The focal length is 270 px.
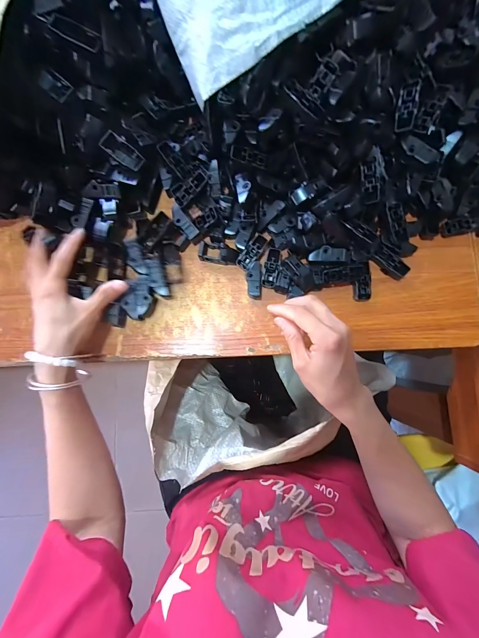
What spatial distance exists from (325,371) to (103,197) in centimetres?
32.2

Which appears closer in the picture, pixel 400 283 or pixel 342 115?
pixel 342 115

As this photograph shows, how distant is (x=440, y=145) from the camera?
0.29 meters

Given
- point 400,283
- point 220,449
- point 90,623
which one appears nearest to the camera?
point 90,623

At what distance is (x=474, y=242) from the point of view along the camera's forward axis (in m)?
0.35

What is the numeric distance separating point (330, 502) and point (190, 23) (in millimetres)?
540

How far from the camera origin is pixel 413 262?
349mm

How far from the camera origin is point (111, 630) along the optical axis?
0.683ft

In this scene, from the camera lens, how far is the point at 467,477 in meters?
0.53

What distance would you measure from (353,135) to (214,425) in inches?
17.74

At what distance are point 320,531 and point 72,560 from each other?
0.26 m

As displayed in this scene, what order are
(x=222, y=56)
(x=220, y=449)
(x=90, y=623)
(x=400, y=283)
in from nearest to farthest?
(x=90, y=623) → (x=222, y=56) → (x=400, y=283) → (x=220, y=449)

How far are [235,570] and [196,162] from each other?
43.4 cm

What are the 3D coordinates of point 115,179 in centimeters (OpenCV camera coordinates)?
(-14.6, -16.5, 31.7)

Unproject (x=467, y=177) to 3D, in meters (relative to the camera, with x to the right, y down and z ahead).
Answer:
(0.275, -0.171, 0.323)

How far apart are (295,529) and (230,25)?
527 mm

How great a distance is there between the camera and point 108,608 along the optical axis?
0.22 m

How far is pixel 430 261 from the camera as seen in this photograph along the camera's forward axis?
0.35 m

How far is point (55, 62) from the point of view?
30.3 cm

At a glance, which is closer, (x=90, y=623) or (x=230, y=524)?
(x=90, y=623)

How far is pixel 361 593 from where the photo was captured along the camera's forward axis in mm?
204

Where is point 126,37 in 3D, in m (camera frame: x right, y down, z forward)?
(-0.130, -0.324, 0.308)

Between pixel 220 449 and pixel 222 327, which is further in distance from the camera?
pixel 220 449
